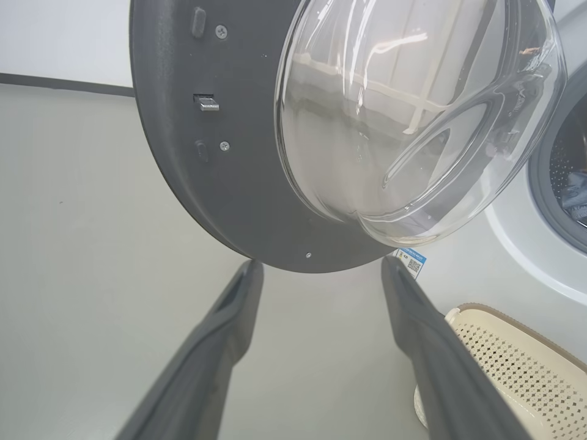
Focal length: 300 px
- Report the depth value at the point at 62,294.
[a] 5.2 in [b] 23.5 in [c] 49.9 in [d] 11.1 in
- [b] 23.5 in
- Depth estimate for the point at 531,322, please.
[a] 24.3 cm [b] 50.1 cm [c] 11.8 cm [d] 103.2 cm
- [b] 50.1 cm
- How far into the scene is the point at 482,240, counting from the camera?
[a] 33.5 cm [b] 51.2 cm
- [b] 51.2 cm
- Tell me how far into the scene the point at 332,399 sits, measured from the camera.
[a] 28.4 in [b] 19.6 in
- [b] 19.6 in
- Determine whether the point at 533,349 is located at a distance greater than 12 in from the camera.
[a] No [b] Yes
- [b] Yes
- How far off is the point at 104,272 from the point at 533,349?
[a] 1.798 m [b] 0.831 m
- [b] 0.831 m
